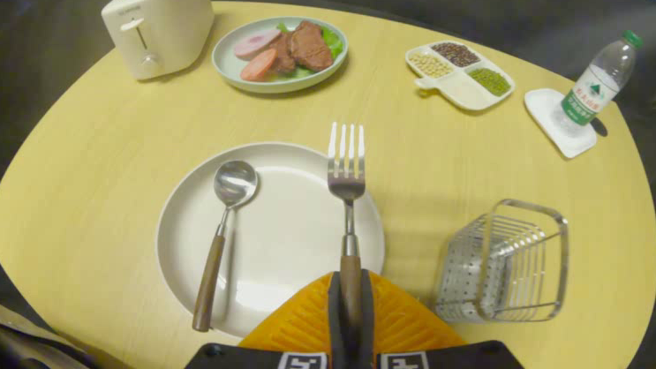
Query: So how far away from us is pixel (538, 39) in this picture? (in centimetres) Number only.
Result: 40.8
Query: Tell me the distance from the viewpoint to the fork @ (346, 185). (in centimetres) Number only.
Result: 16.3
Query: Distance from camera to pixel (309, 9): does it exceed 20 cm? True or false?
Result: True
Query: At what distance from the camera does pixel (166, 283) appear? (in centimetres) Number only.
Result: 21.6
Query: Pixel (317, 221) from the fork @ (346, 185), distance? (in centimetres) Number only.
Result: 12.4
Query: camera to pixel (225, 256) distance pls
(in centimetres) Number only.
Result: 25.9
